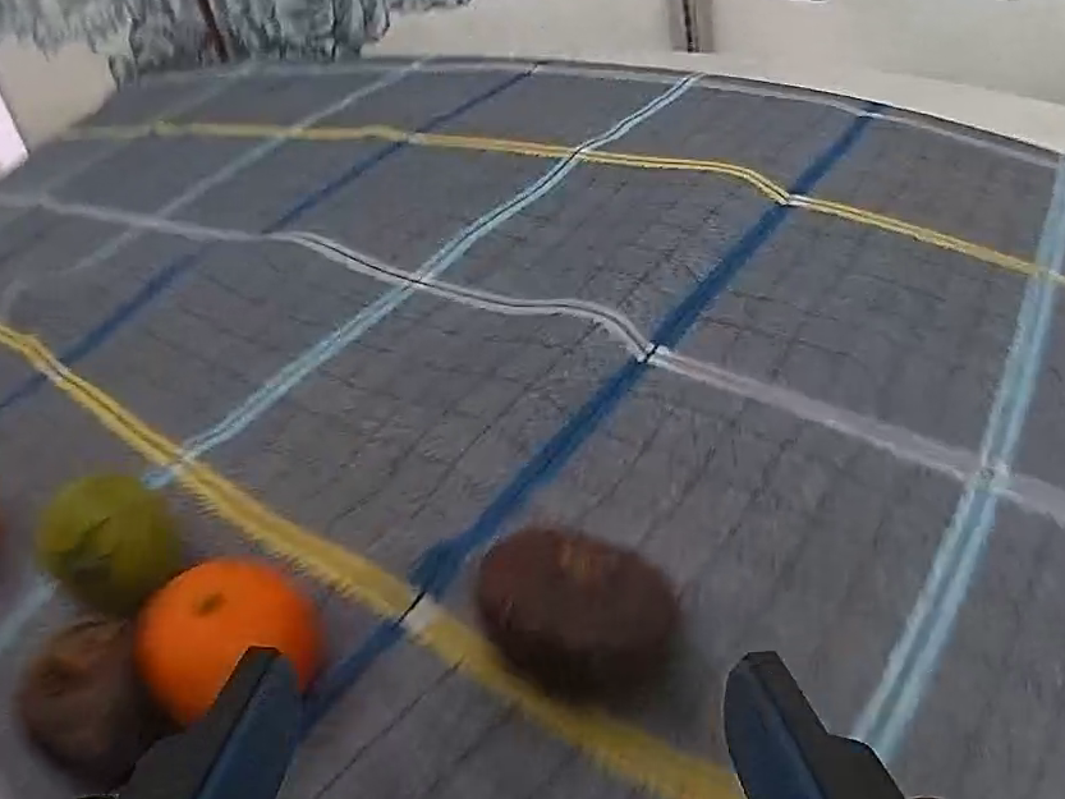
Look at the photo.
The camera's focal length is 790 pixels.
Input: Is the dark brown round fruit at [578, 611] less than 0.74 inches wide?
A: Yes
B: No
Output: B
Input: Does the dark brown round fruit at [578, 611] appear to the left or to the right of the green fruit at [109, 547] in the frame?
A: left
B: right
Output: B
